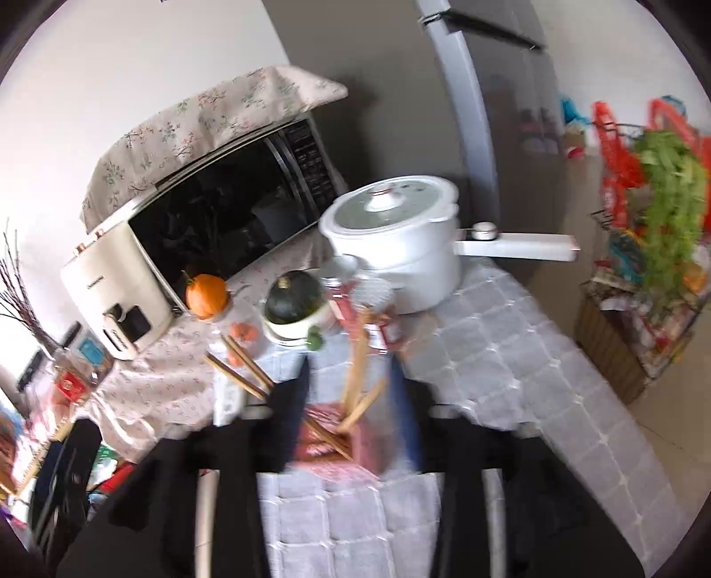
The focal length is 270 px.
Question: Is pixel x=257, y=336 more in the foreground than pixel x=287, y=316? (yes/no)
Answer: No.

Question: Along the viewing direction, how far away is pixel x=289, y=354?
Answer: 19.8 inches.

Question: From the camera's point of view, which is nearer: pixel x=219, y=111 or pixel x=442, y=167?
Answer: Pixel x=219, y=111.

